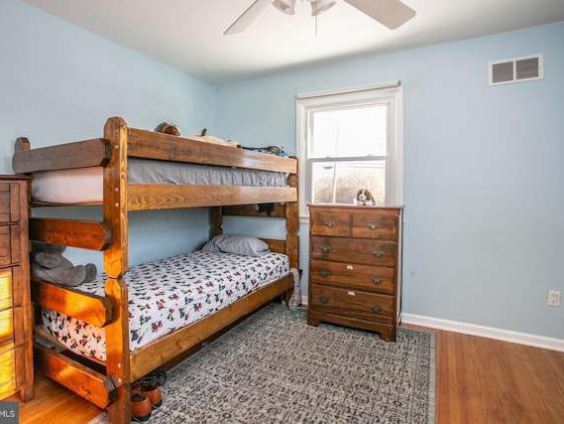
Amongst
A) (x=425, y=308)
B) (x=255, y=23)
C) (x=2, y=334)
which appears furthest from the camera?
(x=425, y=308)

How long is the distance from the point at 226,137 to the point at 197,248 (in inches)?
49.6

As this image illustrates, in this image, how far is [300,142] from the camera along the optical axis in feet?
10.9

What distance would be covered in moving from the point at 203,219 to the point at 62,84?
178cm

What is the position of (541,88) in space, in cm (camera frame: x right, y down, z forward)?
(186, -88, 252)

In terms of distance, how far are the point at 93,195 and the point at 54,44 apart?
1371 mm

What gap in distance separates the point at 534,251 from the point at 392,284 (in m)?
1.07

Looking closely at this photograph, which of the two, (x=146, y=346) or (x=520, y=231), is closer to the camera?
(x=146, y=346)

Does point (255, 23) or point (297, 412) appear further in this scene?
point (255, 23)

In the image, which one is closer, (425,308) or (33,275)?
(33,275)

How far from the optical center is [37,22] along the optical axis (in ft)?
6.94

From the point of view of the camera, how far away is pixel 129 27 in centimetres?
238

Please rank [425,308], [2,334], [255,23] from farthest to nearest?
[425,308] → [255,23] → [2,334]

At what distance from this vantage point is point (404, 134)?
2.94 m

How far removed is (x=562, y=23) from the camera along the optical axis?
2451 mm

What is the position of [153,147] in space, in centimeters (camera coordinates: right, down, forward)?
(-63, -32, 164)

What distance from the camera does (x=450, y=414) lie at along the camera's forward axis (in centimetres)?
178

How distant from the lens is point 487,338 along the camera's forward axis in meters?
2.70

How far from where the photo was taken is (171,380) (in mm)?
1989

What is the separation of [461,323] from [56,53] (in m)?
3.62

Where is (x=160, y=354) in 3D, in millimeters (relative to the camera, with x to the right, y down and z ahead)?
(-641, 749, 1752)

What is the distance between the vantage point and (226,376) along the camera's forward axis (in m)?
2.04

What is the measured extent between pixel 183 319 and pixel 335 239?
1.35 meters
